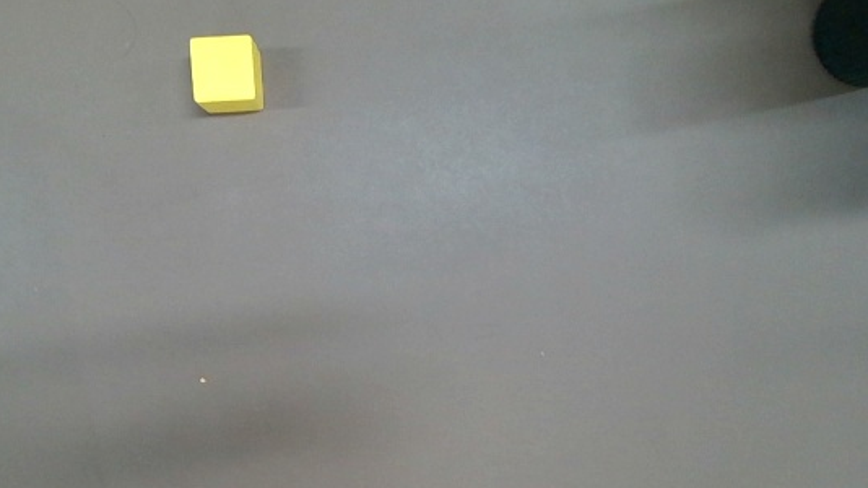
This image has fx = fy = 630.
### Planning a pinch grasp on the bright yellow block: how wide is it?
2.1 inches

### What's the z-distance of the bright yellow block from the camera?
19.0 inches

